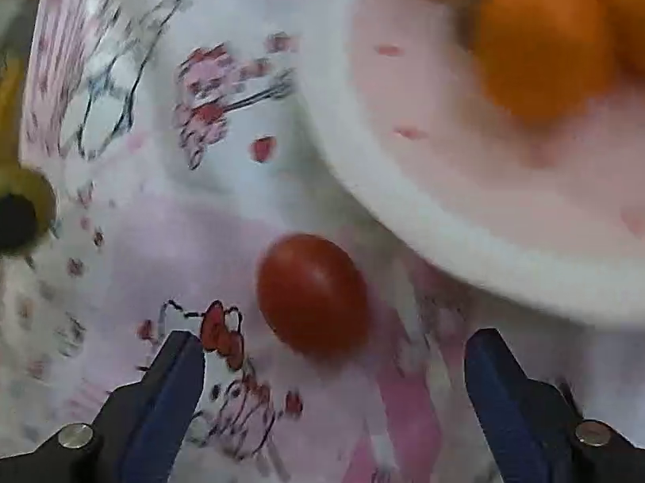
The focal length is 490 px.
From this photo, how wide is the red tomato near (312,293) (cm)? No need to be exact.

3 cm.

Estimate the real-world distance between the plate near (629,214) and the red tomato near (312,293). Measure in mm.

92 mm.

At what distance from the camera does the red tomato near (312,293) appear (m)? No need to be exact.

0.14 m.

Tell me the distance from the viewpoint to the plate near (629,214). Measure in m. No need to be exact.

0.12 m.

